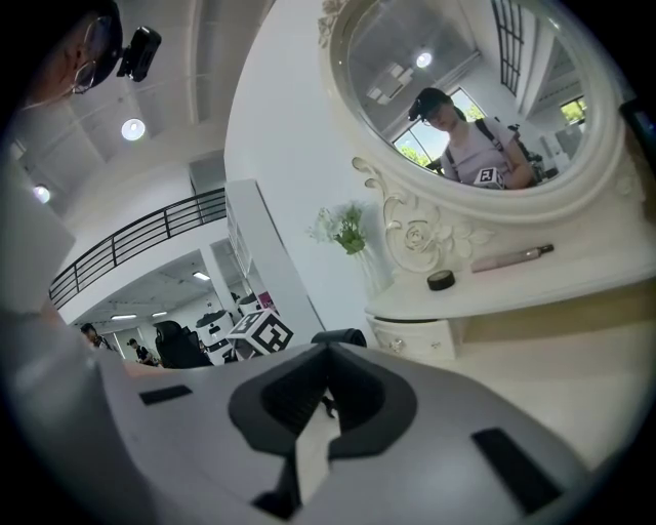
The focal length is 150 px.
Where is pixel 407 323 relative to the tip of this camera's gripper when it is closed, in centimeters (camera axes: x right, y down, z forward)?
(13.4, 4.5, 11.8)

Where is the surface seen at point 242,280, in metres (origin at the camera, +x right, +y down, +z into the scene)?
(-2.059, 0.414, 3.406)

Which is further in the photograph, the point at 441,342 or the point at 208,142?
the point at 208,142

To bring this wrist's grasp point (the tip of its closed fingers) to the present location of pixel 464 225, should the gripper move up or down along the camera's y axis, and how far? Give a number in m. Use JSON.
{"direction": "up", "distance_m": 0.118}

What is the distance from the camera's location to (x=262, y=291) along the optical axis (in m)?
1.656

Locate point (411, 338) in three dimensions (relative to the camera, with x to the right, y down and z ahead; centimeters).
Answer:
(13.2, 12.1, 21.5)

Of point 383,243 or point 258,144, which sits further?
point 258,144

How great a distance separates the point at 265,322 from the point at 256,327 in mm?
17

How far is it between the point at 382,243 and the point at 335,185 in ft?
0.813

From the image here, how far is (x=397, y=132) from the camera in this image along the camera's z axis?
0.241 metres

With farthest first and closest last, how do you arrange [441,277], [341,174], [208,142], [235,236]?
[208,142], [235,236], [341,174], [441,277]

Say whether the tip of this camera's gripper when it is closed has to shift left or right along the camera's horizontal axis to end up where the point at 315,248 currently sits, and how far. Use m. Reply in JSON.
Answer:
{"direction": "left", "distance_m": 0.060}

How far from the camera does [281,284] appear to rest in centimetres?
108.5

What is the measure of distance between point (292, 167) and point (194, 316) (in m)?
4.736

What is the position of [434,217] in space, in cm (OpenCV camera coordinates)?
(19.5, -8.4, 24.7)

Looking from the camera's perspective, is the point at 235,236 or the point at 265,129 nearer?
the point at 265,129

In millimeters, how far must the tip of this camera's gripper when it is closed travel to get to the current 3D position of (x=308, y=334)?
1092

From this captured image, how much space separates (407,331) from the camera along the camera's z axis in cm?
22.2

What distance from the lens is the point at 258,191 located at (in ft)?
3.837

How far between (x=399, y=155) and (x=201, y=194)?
4.344 metres

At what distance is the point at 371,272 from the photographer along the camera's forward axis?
395 mm

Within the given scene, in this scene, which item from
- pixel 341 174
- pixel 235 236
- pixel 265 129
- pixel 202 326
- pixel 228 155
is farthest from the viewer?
pixel 228 155

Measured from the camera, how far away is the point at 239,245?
4.820 feet

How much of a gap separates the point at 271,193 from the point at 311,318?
0.952 m

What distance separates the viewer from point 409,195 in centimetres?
26.6

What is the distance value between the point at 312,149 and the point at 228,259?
3.705 meters

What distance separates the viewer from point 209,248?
104.51 inches
